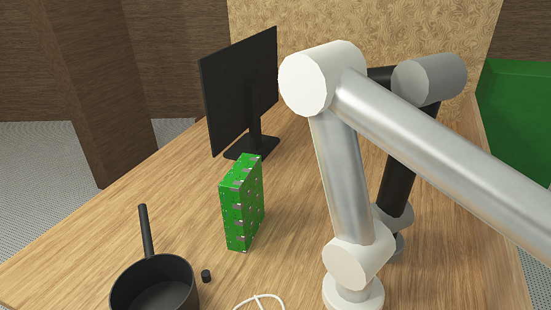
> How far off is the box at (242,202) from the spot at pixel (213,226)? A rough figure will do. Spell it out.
Twenty-two centimetres.
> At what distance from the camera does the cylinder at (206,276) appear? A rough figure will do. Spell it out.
Seventy-seven centimetres.
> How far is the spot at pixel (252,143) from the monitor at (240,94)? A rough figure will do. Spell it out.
Twenty-two centimetres.
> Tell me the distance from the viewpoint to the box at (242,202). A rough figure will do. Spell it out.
Seventy-eight centimetres.
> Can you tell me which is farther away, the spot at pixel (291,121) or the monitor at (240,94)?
The spot at pixel (291,121).
